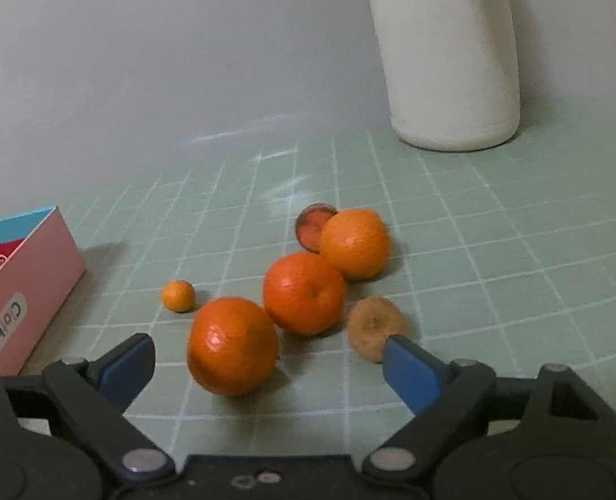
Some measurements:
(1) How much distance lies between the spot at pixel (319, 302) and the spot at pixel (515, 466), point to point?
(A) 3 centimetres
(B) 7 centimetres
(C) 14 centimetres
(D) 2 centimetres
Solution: C
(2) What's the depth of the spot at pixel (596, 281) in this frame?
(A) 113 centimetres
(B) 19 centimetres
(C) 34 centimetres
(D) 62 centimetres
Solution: B
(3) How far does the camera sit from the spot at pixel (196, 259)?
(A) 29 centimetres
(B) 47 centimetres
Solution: A
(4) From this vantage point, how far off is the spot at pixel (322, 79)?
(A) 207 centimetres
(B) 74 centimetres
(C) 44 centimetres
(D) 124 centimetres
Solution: C
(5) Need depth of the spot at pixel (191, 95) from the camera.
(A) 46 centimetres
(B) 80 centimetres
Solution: A
